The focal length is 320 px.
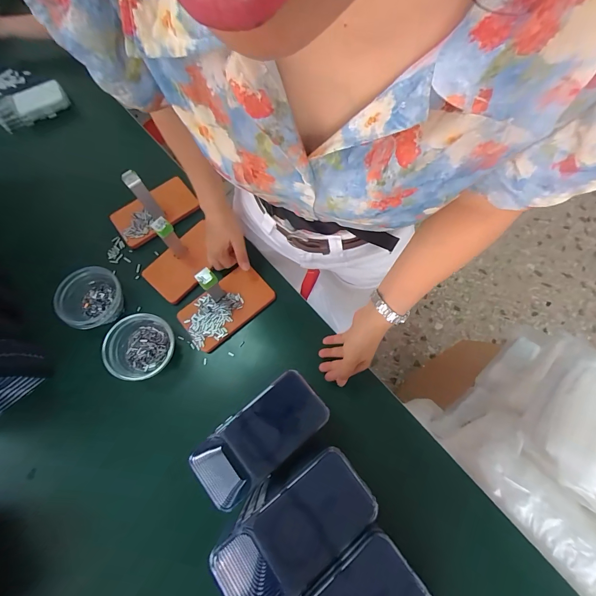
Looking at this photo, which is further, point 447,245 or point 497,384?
point 497,384

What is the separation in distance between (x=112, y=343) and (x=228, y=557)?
1.213ft

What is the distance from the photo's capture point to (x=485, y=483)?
0.515 meters

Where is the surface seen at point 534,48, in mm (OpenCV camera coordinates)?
(109, -115, 147)

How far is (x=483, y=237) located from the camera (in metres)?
0.360

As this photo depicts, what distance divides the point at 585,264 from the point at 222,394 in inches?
62.69

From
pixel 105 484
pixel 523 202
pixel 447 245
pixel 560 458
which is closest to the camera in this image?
pixel 523 202

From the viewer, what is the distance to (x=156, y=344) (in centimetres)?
56.5

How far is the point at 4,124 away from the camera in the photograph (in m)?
0.682

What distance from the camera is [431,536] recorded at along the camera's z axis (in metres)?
0.453

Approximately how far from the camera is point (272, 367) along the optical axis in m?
0.618

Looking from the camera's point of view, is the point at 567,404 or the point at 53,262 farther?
the point at 53,262

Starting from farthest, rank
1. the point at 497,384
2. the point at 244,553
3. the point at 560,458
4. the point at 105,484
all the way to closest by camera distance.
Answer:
the point at 497,384
the point at 105,484
the point at 560,458
the point at 244,553

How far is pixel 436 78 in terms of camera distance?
167 millimetres

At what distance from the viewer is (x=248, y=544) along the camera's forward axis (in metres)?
0.316

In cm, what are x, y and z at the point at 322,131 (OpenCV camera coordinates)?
(1.8, -12.4, 23.6)

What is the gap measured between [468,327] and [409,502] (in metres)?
0.988

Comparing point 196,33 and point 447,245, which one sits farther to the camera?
point 447,245

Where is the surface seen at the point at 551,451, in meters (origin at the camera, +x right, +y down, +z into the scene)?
(0.426, 0.258, 0.535)

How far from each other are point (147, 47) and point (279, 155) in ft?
0.333

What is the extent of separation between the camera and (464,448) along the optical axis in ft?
2.015

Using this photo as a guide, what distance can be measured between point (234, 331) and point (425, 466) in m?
0.385

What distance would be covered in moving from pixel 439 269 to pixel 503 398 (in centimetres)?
49.5
